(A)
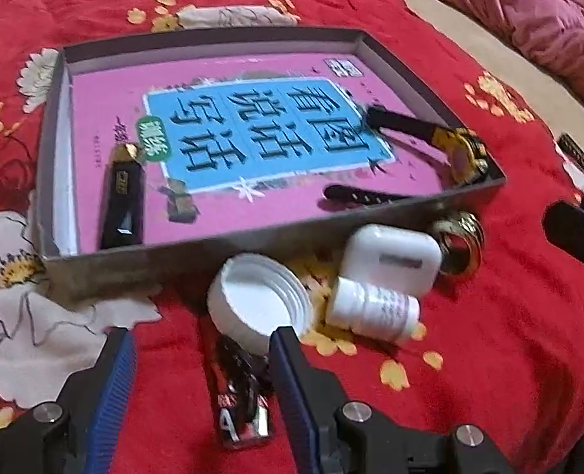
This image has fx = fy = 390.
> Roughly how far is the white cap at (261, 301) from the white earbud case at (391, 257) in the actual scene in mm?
75
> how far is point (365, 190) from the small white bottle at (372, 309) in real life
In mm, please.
76
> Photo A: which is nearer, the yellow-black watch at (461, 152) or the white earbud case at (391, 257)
white earbud case
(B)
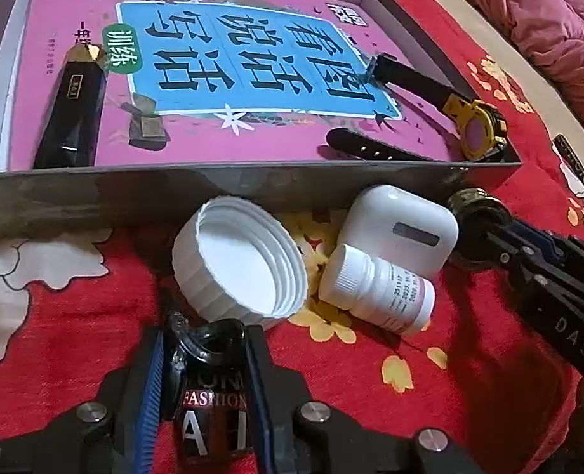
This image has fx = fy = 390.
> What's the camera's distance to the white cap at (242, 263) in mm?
144
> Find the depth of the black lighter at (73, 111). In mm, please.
122
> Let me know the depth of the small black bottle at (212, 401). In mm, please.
111
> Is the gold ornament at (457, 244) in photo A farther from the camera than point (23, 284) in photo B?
yes
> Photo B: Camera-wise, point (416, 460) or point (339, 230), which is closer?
point (416, 460)
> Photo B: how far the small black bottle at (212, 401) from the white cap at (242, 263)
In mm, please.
53
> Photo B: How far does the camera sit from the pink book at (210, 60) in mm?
198
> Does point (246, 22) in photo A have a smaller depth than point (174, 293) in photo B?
no
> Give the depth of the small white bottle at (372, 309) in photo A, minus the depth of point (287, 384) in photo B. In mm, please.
103
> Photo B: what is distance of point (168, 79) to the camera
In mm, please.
179
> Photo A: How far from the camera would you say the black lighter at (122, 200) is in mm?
186
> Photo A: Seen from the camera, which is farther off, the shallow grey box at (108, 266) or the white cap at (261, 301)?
white cap
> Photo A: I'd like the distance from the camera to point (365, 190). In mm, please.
234
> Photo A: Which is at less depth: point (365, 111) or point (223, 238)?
point (223, 238)
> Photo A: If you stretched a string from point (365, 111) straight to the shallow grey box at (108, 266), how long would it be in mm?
223
